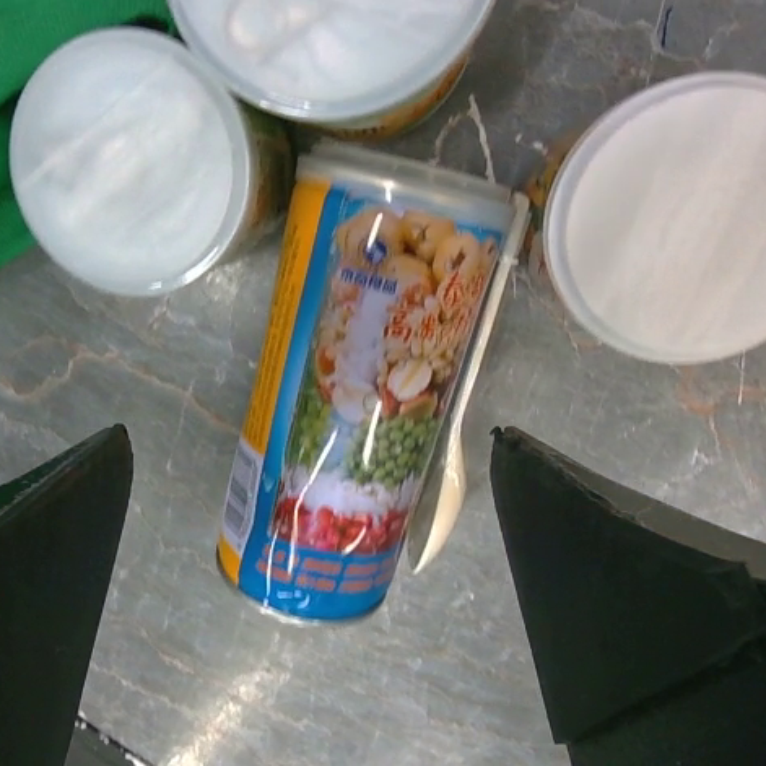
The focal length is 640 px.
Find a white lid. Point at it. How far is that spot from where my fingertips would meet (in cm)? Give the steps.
Where the fingertips would meet: pixel (309, 449), depth ≈ 14.9 cm
White lid: pixel (692, 217), depth ≈ 14.4 cm
Ahead = object depth − fingertip depth = 14.4 − 14.9 = -0.5 cm
Right of the fingertips ≈ 8.8 cm
Down from the fingertips ≈ -5.4 cm
Distance = √(ahead² + right² + down²) = √((-0.5)² + 8.8² + (-5.4)²) = 10.3 cm
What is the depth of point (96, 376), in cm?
26.1
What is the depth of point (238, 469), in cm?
20.6
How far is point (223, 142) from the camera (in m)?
0.159
